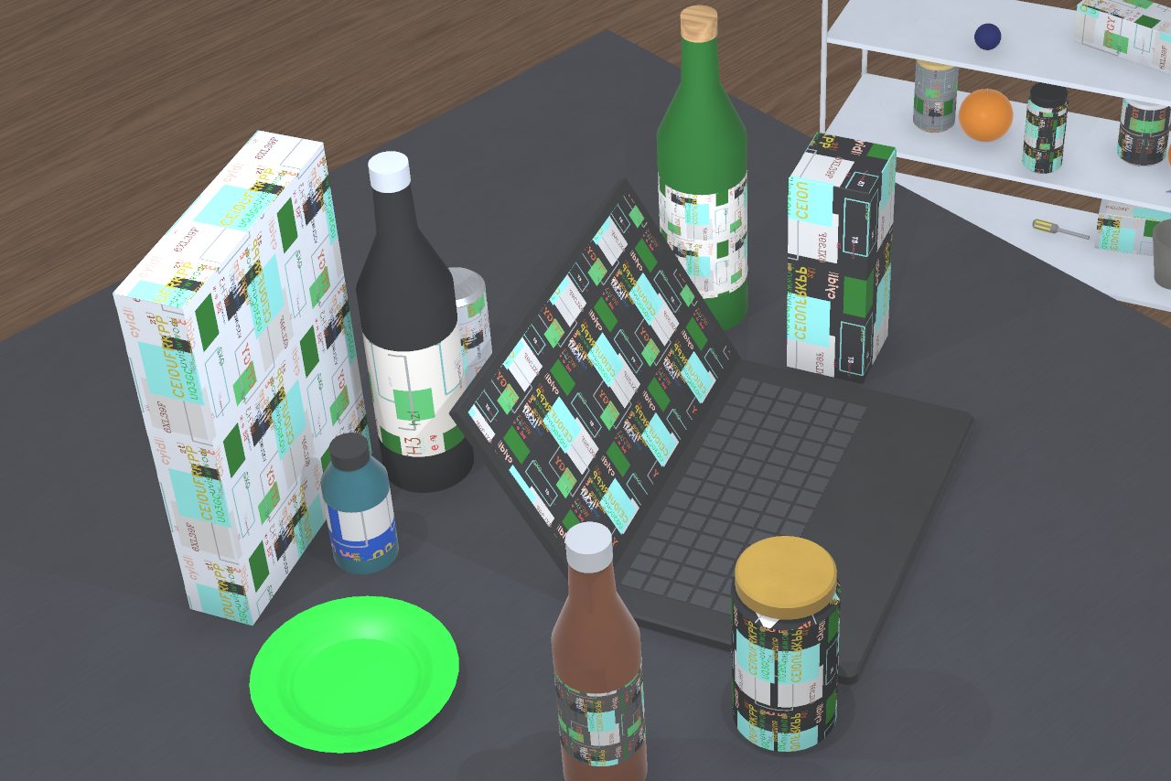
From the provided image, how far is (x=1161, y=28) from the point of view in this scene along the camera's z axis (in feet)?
10.36

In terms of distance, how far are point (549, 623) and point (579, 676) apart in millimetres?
219

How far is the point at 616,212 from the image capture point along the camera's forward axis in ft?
5.83

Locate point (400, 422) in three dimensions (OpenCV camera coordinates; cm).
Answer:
(-14.8, 2.6, 173.1)

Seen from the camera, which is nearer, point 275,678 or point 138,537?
point 275,678

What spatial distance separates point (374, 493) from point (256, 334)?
0.17 metres

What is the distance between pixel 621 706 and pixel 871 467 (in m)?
0.39

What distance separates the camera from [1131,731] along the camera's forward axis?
5.076ft

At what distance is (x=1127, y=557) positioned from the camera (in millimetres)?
1679

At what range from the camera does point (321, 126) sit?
3.88 metres

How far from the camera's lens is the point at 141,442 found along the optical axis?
1845 mm

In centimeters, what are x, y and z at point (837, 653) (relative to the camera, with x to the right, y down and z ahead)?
(17.6, 18.4, 151.3)

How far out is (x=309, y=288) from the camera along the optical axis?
1644 millimetres

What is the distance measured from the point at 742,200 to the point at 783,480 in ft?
0.84

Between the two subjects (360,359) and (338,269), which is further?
(360,359)

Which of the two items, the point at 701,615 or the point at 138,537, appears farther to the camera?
the point at 138,537

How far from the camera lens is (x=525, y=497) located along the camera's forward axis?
162.1cm

